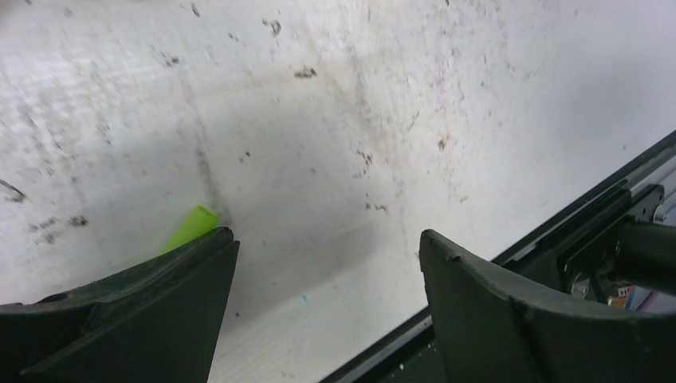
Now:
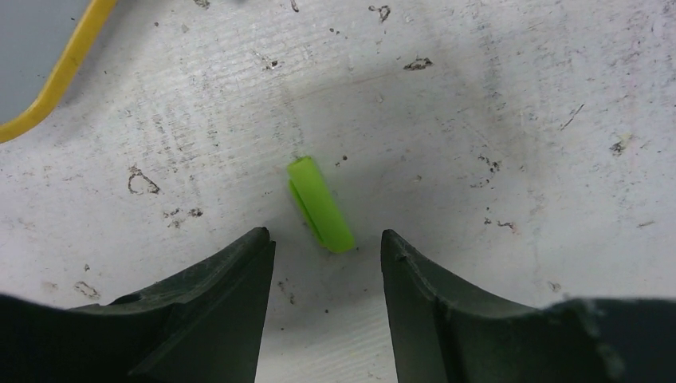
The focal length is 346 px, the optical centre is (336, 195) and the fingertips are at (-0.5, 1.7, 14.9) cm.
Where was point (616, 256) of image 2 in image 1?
[451, 225]
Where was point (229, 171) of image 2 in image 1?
[124, 172]
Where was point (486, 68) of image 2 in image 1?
[355, 81]
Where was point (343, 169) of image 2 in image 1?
[246, 165]
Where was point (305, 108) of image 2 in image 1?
[209, 106]
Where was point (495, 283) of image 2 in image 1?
[379, 259]
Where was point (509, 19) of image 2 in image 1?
[367, 46]
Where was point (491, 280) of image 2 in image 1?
[376, 257]
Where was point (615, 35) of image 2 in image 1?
[429, 66]
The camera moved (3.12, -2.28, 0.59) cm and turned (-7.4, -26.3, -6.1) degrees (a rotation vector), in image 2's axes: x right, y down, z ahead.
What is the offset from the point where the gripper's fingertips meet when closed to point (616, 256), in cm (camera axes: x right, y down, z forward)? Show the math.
Match in image 1: (451, 225)
Lens distortion: small
Corrected for the turn = (451, 225) rotated by (7.4, 26.3, 6.1) degrees = (673, 208)
Shift in x = 673 − 616 = 57 px
Pixels from centre = 673 − 336 = 337 px
Depth = (focal length × move right − pixels from centre × move ahead) / shift = (346 × 3.12 − 337 × 0.59) / 57 = (1079.52 − 198.83) / 57 = 880.69 / 57 = 15.5 cm
Right of the camera ≈ 12.8 cm
Down from the camera ≈ 2.8 cm
From the fingertips = (right, down, depth) − fingertips = (12.8, 2.8, 15.5) − (-0.5, 1.7, 14.9) = (13.3, 1.1, 0.6) cm
Between the fingers? no
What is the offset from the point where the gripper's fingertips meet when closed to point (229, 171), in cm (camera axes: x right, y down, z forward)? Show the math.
Match in image 1: (124, 172)
Lens distortion: small
Corrected for the turn = (124, 172) rotated by (7.4, 26.3, 6.1) degrees = (308, 121)
Shift in x = 308 − 229 = 79 px
Pixels from centre = 308 − 336 = -28 px
Depth = (focal length × move right − pixels from centre × move ahead) / shift = (346 × 3.12 − (-28) × 0.59) / 79 = (1079.52 − (-16.52)) / 79 = 1096.04 / 79 = 13.9 cm
Right of the camera = (x − centre x) × depth / focal length = (229 − 336) × 13.9 / 346 = -4.3 cm
Down from the camera = (y − centre y) × depth / focal length = (171 − 195) × 13.9 / 346 = -1.0 cm
From the fingertips = (right, down, depth) − fingertips = (-4.3, -1.0, 13.9) − (-0.5, 1.7, 14.9) = (-3.8, -2.7, -1.0) cm
Between the fingers? no
